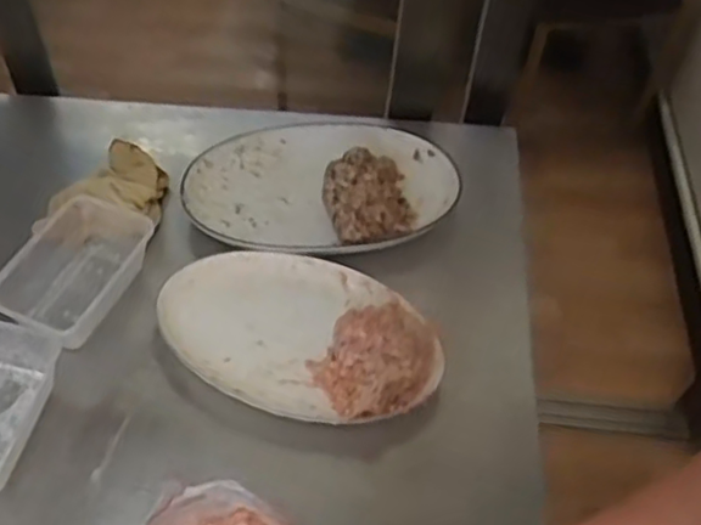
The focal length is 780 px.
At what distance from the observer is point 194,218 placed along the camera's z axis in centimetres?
86.4

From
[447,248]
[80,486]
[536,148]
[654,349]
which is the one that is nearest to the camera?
[80,486]

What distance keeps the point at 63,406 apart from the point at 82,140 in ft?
1.312

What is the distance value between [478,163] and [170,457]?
18.91 inches

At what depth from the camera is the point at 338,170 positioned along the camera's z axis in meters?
0.887

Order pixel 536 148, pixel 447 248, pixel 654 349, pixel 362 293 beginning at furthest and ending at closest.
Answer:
pixel 536 148 > pixel 654 349 > pixel 447 248 > pixel 362 293

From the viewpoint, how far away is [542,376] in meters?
1.684

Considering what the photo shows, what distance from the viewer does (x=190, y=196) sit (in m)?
0.881

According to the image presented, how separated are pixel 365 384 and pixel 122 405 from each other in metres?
0.237

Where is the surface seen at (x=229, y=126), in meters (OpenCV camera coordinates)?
(-0.161, -0.176, 1.010)

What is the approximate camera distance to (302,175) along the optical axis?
93.6 centimetres

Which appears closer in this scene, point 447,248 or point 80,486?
point 80,486

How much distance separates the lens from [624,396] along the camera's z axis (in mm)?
1692

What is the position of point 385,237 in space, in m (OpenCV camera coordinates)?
(0.033, -0.026, 0.854)

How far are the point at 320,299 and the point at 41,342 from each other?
0.283 metres

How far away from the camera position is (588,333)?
179.3 centimetres

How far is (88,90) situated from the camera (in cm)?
254.4

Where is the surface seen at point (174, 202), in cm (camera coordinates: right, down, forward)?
(-20.0, -6.7, 86.2)

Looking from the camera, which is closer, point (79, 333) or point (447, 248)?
point (79, 333)

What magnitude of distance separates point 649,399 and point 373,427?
44.06 inches

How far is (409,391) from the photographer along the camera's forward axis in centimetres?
74.7

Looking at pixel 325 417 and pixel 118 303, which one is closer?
pixel 325 417

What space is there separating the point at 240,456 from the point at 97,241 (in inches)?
11.95
